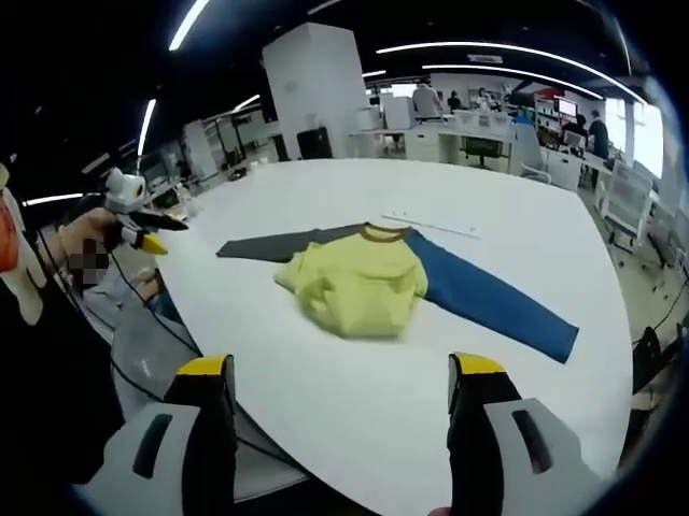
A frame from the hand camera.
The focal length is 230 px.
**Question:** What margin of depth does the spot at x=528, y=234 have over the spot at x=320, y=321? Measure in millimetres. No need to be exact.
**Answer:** Roughly 59 mm.

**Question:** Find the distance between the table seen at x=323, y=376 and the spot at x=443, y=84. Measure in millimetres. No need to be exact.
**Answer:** Around 6936 mm.

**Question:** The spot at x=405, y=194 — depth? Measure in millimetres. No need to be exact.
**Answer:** Close to 747 mm.

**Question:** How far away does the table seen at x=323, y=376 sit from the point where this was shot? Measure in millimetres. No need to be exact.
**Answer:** Close to 304 mm.

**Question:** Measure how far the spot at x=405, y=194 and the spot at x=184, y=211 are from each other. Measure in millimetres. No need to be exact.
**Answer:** I get 1132 mm.

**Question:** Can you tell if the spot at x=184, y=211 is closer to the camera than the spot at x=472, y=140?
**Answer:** Yes

